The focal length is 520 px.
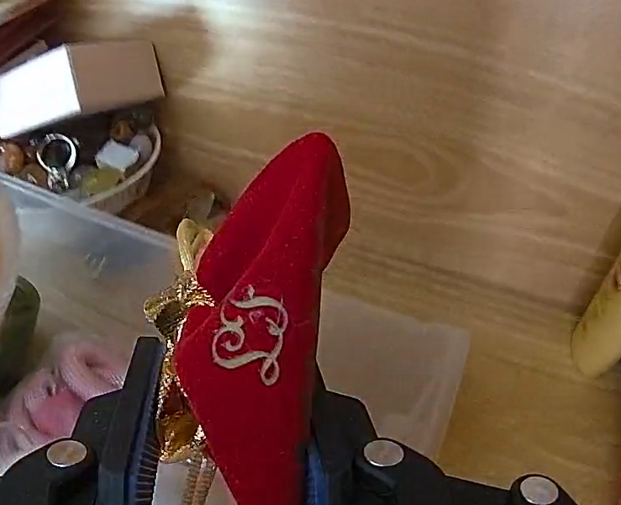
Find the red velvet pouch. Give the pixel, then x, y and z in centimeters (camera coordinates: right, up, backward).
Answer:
(269, 342), at (-0.6, -1.5, -8.3)

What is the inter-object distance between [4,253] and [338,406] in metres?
0.096

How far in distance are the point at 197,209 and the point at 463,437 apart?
19.9cm

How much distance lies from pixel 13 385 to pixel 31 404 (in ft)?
0.053

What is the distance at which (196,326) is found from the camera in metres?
0.085

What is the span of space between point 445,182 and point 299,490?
0.721 feet

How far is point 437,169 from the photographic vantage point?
0.269m

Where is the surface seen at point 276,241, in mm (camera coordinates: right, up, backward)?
(-6, 2, -88)

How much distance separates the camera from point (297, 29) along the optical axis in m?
0.245

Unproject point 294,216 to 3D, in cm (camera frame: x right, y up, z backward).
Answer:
(-0.3, 0.6, -9.0)

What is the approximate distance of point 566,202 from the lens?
25.4 centimetres

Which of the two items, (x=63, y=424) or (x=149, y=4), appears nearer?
(x=63, y=424)

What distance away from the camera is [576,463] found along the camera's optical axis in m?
0.219

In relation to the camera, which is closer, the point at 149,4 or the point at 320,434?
the point at 320,434

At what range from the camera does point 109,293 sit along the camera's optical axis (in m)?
0.258

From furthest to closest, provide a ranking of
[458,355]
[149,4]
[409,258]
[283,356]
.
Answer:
[409,258], [149,4], [458,355], [283,356]

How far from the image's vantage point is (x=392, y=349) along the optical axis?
18.9cm

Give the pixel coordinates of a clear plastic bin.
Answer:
(395, 351)

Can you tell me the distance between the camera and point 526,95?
0.746ft
